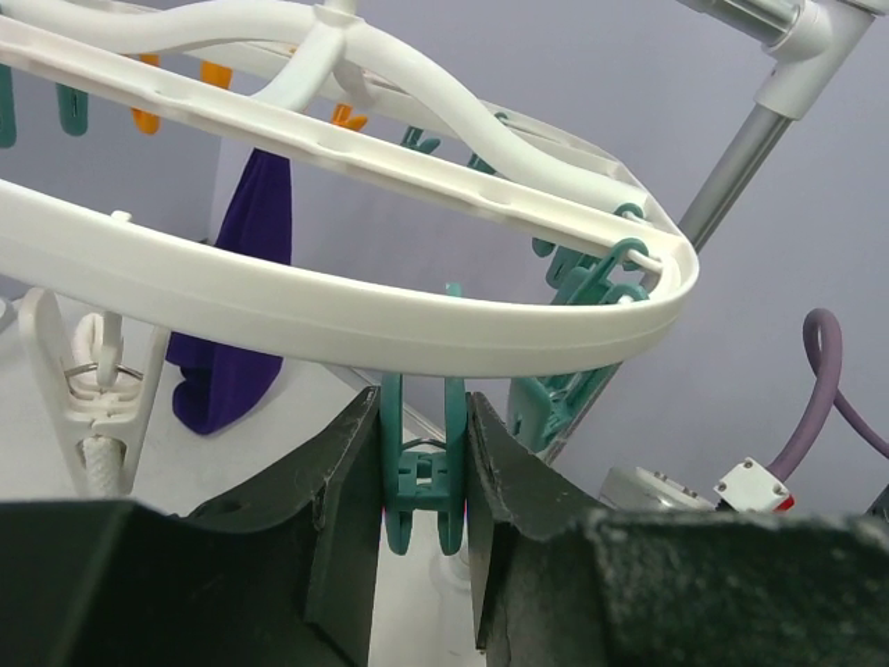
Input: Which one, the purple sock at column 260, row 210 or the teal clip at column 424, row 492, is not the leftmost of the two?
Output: the teal clip
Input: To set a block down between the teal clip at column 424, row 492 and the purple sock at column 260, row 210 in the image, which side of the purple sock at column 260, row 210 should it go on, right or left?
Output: right
